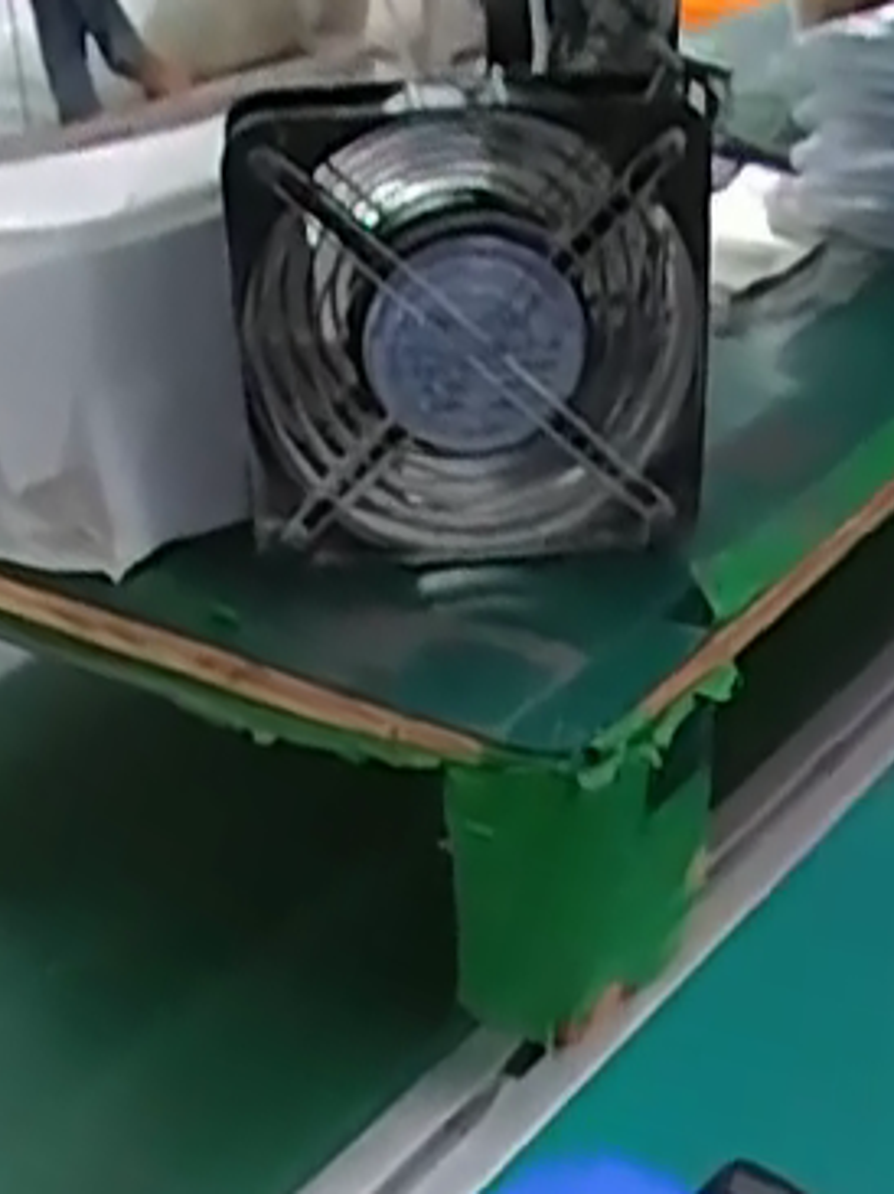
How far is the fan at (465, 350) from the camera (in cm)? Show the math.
Edge pixels: (233, 321), (707, 321)
True size ≈ 15.0 cm
Size in pixels = 707 - 233 = 474 px
Focal length ≈ 1820 px
Distance = focal length * true size / size in pixels = 1820 * 15.0 / 474 = 57.6 cm
